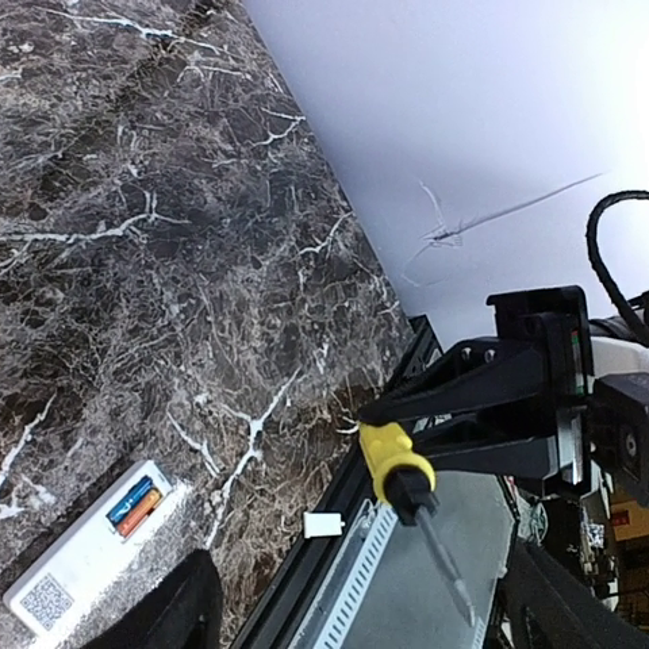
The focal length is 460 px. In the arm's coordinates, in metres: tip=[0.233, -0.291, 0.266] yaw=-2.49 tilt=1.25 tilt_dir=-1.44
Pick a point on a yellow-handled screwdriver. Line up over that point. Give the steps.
Yellow-handled screwdriver: at (403, 473)
Spot straight below the gripper: (22, 539)
Gap right in the picture ~ 0.044 m
Gap up in the picture ~ 0.033 m
Picture right, in the arm's axes = (cos(yaw), sin(yaw)) = (cos(-2.49), sin(-2.49)) = (-0.795, -0.606)
Picture up, in the arm's axes = (-sin(yaw), cos(yaw)) = (0.606, -0.795)
Move = gap right * picture right + gap up * picture up = 0.044 * (-0.795, -0.606) + 0.033 * (0.606, -0.795) = (-0.015, -0.053) m
New position = tip + move = (0.233, -0.291) + (-0.015, -0.053) = (0.218, -0.344) m
Length of the move = sqrt((-0.015)**2 + (-0.053)**2) = 0.055 m
Lined up before moving (within 0.02 m)? 0.055 >= 0.02, so no
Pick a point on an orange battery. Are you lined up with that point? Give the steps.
Orange battery: at (148, 503)
Spot straight below the gripper: (22, 539)
Gap right in the picture ~ 0.081 m
Gap up in the picture ~ 0.044 m
Picture right, in the arm's axes = (cos(yaw), sin(yaw)) = (cos(-2.49), sin(-2.49)) = (-0.795, -0.606)
Picture up, in the arm's axes = (-sin(yaw), cos(yaw)) = (0.606, -0.795)
Move = gap right * picture right + gap up * picture up = 0.081 * (-0.795, -0.606) + 0.044 * (0.606, -0.795) = (-0.038, -0.084) m
New position = tip + move = (0.233, -0.291) + (-0.038, -0.084) = (0.195, -0.375) m
Length of the move = sqrt((-0.038)**2 + (-0.084)**2) = 0.092 m
Lined up (within 0.02 m)? 0.092 >= 0.02, so no
